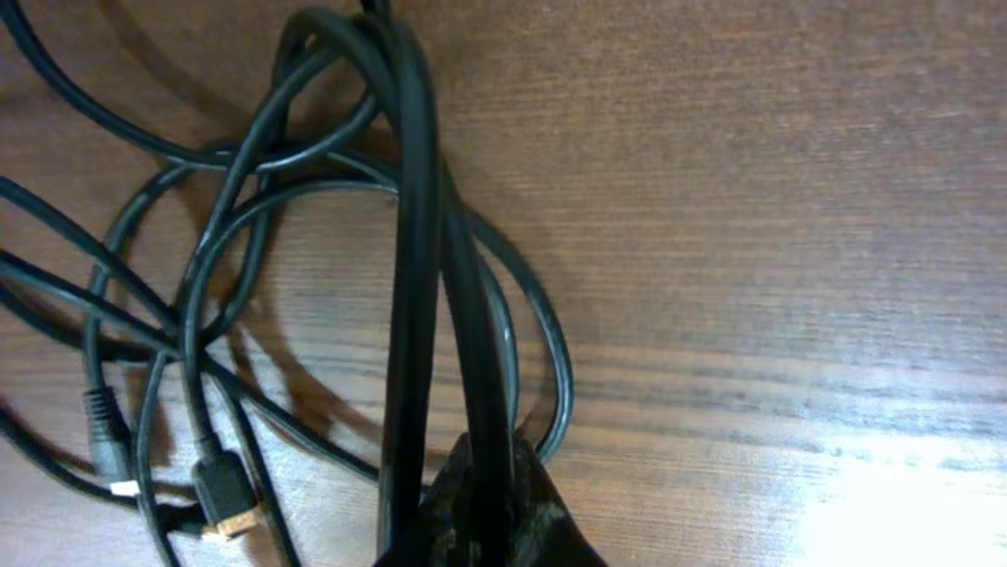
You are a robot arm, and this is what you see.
[INFO] the small plug seen at (110, 432) aperture needed (centimetres): 1.5
[INFO] sensor-to-small plug seen at (110, 432) distance (centimetres): 20.1
